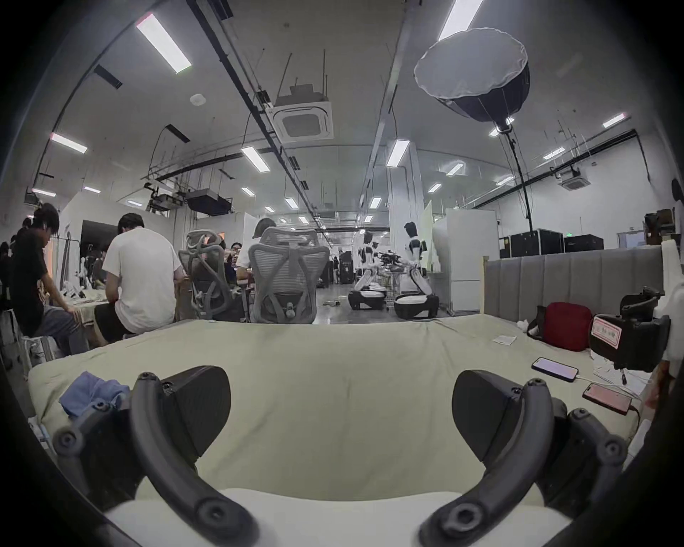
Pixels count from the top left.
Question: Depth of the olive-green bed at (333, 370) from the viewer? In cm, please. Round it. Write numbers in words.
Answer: fifty-seven centimetres

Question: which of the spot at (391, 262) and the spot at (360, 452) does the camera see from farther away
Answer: the spot at (391, 262)

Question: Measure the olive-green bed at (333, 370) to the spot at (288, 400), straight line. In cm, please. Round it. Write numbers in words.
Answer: nineteen centimetres

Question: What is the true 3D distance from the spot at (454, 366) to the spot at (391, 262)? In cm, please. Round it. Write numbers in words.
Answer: two hundred ninety-four centimetres

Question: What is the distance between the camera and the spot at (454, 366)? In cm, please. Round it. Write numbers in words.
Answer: fifty-two centimetres

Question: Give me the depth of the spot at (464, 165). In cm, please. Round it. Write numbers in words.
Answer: five hundred seventy-five centimetres

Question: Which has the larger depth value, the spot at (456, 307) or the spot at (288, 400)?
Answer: the spot at (456, 307)

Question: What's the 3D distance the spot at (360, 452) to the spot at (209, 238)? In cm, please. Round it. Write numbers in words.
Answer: one hundred seventy-four centimetres

